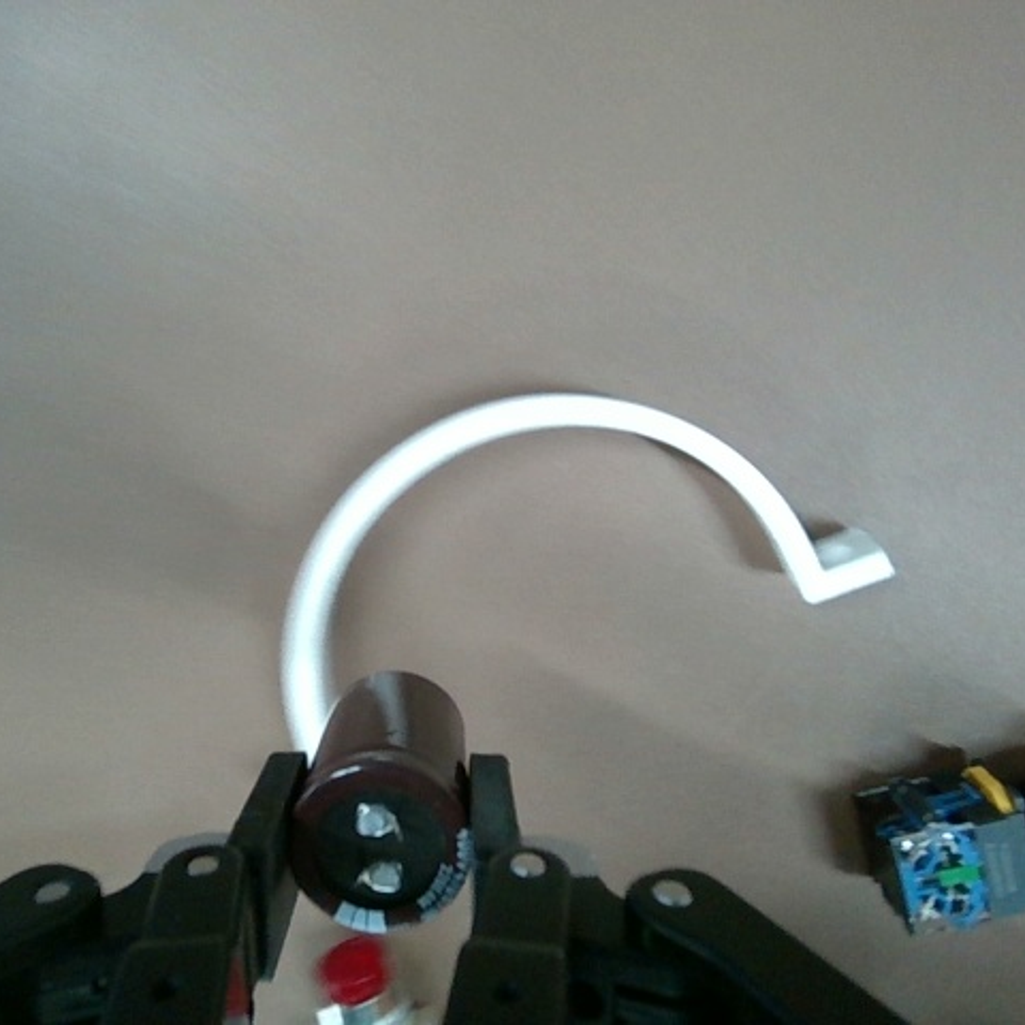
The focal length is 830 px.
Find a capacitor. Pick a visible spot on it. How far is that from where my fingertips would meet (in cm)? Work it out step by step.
Where the fingertips would meet: at (386, 834), depth: about 16.4 cm
Capacitor: at (379, 803), depth: about 13.5 cm
Forward = object depth - fingertip depth = 13.5 - 16.4 = -2.9 cm
Right of the fingertips: about 0.1 cm
Down from the fingertips: about -1.6 cm
Distance = sqrt(forward^2 + right^2 + down^2) = sqrt((-2.9)^2 + 0.1^2 + (-1.6)^2) = 3.3 cm
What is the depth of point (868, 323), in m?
0.241
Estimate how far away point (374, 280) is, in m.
0.244
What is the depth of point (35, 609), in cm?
26.6
